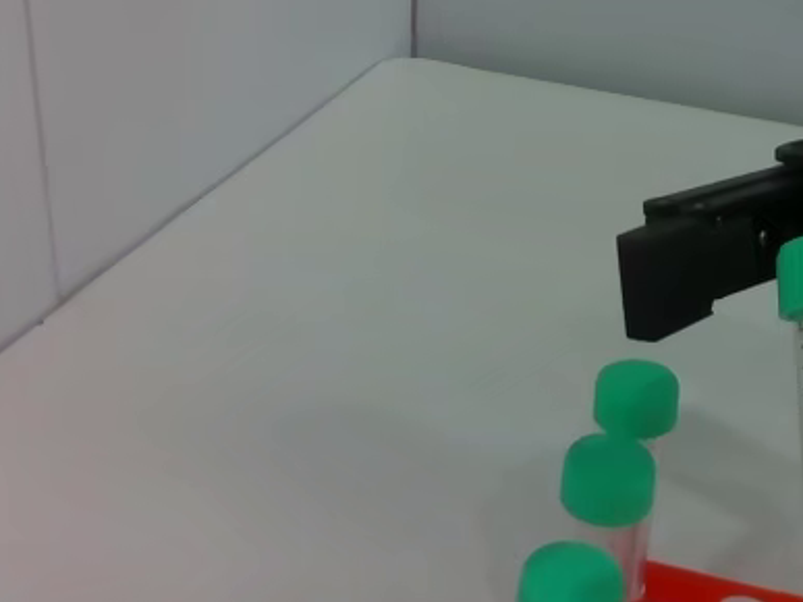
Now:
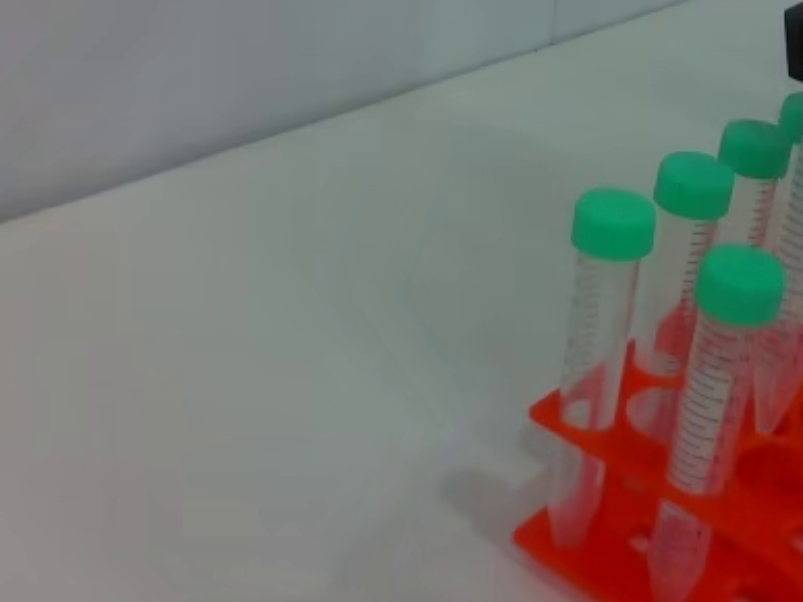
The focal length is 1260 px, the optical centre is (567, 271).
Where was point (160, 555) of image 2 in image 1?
out of view
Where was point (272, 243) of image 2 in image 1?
out of view
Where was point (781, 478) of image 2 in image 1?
out of view
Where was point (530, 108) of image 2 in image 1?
[53, 437]
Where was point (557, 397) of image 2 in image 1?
out of view
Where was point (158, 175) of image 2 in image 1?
out of view
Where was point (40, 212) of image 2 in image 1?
out of view
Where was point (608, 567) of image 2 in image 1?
out of view
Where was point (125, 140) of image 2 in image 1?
out of view
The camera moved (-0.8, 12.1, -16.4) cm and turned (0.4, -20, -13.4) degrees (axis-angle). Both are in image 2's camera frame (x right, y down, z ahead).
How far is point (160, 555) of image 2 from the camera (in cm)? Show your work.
Match in image 1: out of view, so can't triangulate
Depth by eye ≈ 35.7 cm
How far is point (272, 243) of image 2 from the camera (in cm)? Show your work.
Match in image 1: out of view, so can't triangulate
Depth by eye ≈ 50.5 cm
